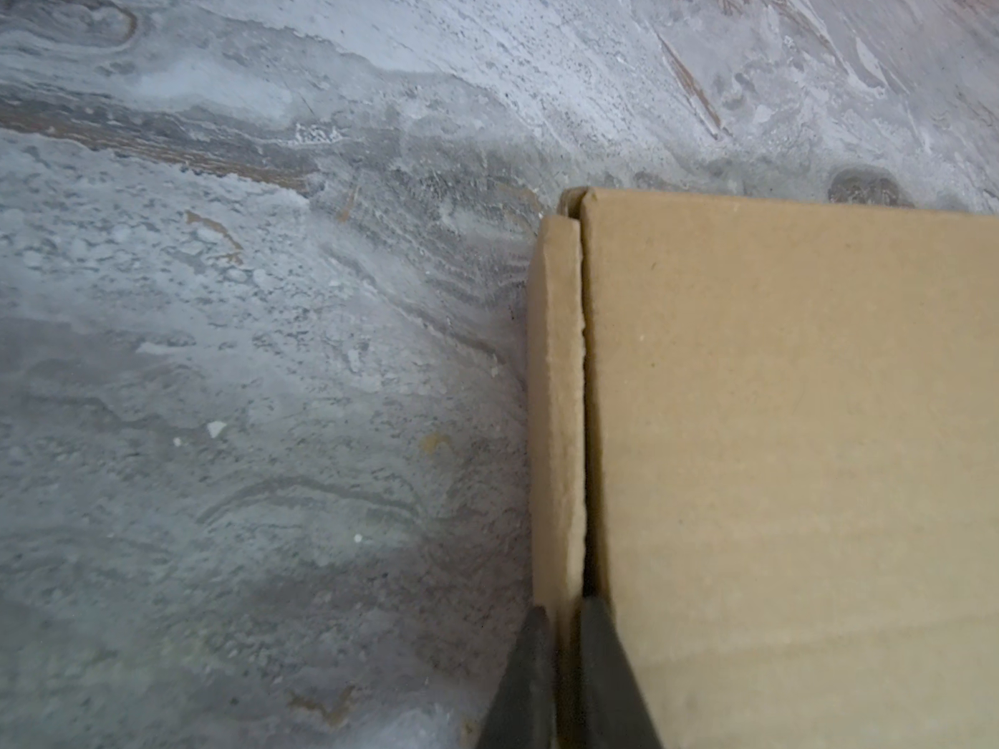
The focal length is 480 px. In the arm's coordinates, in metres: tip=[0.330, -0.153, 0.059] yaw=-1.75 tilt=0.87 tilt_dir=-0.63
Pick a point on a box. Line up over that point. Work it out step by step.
Box: pixel (898, 440)
Spot straight below the gripper: (482, 596)
Error right in the picture ≈ 0.091 m
Error up in the picture ≈ 0.038 m
Picture right, in the arm's axes = (cos(yaw), sin(yaw)) = (cos(-1.75), sin(-1.75)) = (-0.178, -0.984)
Picture up, in the arm's axes = (-sin(yaw), cos(yaw)) = (0.984, -0.178)
Move = error right × picture right + error up × picture up = 0.091 × (-0.178, -0.984) + 0.038 × (0.984, -0.178) = (0.021, -0.096) m
Goal = tip + move = (0.330, -0.153) + (0.021, -0.096) = (0.351, -0.249) m
Length of the move = √(0.021² + (-0.096)²) = 0.098 m
Lined up to begin with (within 0.02 m)? 0.098 ≥ 0.02, so no
